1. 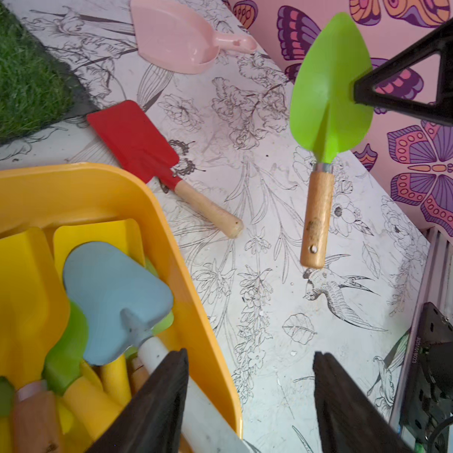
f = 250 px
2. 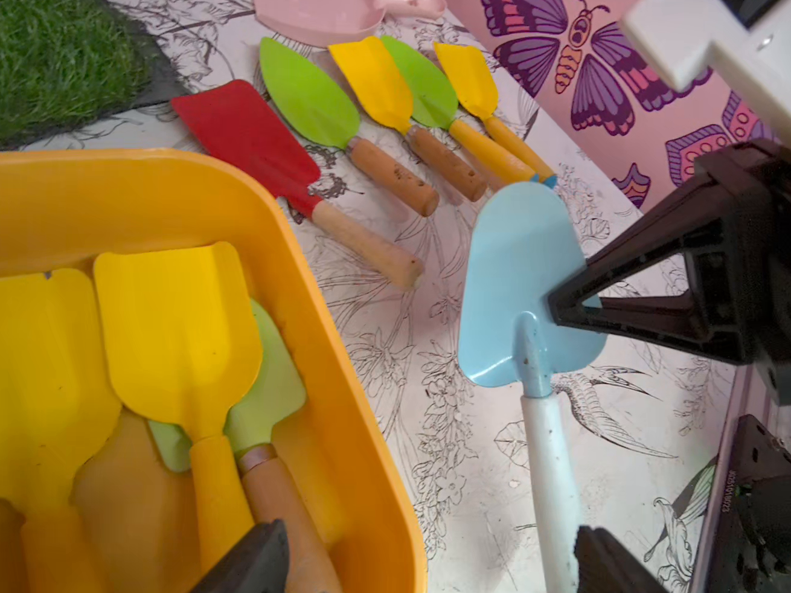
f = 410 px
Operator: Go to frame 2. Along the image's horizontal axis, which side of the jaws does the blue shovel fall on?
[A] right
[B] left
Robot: [A] right
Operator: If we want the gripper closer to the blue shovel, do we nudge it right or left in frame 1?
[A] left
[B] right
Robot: [A] left
